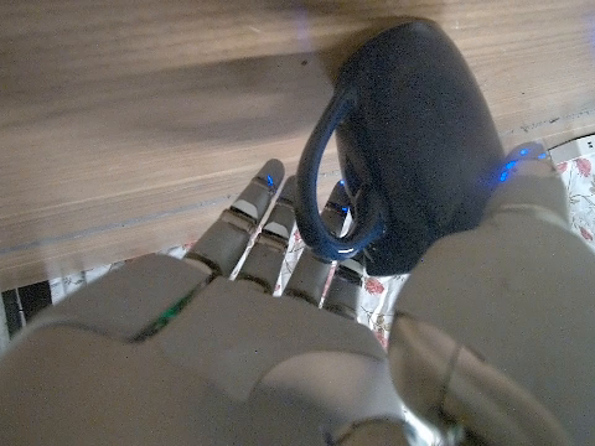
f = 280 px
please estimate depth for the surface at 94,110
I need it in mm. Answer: 138mm
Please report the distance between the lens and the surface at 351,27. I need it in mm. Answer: 123mm
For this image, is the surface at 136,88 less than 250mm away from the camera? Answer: yep
